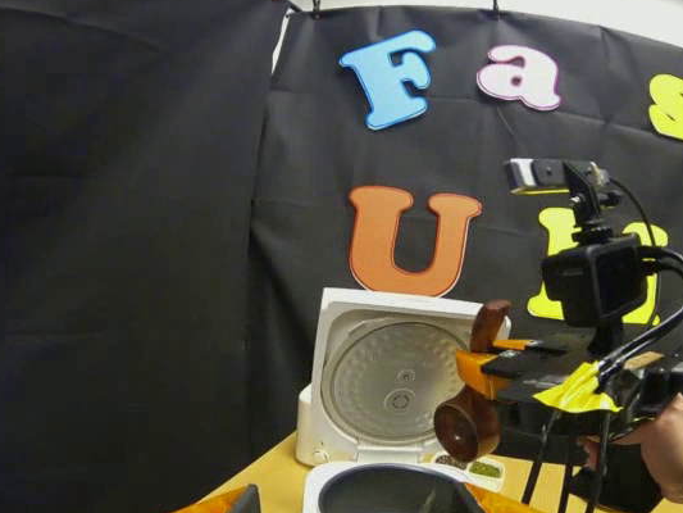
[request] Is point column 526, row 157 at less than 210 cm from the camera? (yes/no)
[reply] yes
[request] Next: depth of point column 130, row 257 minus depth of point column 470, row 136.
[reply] Looks like -22.6 cm.
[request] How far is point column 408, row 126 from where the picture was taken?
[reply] Roughly 96.3 cm from the viewpoint.
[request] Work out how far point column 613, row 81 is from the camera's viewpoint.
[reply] Somewhere near 80.4 cm.
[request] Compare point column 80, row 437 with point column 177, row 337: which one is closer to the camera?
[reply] Point column 80, row 437, it seems.
